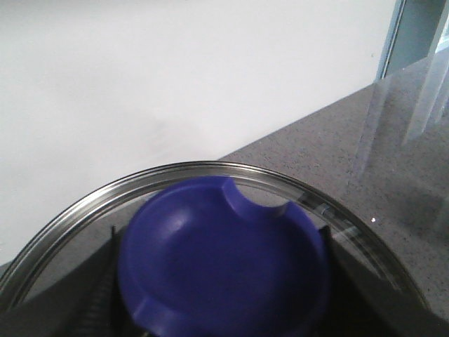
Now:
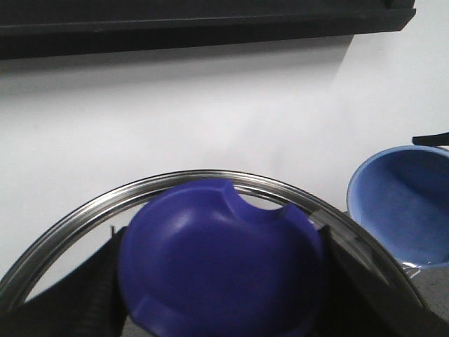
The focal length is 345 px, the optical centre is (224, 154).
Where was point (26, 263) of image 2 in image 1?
moved
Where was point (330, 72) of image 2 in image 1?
out of view
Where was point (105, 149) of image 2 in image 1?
out of view
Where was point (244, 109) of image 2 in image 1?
[104, 30]
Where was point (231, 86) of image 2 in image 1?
[77, 0]
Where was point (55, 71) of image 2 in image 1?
out of view
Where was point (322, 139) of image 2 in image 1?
[214, 64]
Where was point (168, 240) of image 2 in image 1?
on the gripper
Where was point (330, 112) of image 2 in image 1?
[218, 31]
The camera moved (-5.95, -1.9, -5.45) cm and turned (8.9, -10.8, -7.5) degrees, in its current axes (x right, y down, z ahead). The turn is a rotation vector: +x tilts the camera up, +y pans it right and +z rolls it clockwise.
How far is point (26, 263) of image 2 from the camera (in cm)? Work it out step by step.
In image 1: it moved, so can't triangulate
Depth ≈ 14.5 cm
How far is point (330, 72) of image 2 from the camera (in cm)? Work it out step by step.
In image 1: out of view, so can't triangulate
Depth ≈ 45.1 cm
